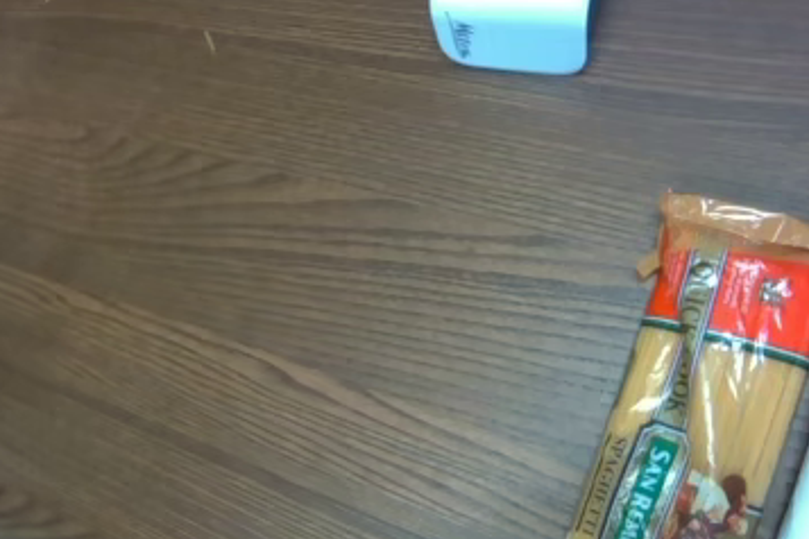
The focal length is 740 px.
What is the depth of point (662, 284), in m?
0.38
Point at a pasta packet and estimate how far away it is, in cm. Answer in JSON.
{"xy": [746, 261], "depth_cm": 35.8}
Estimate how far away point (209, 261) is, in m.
0.52
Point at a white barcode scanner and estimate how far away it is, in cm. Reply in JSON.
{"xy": [511, 19], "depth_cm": 40.2}
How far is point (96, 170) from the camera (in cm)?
56.5
